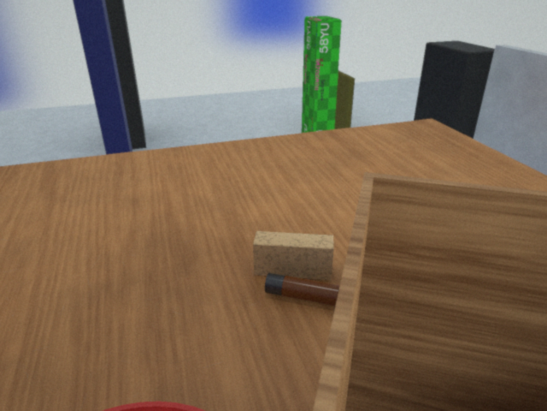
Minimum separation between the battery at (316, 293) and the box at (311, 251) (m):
0.011
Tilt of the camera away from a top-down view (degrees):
61
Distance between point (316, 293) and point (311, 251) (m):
0.040
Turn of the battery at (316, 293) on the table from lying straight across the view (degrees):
16
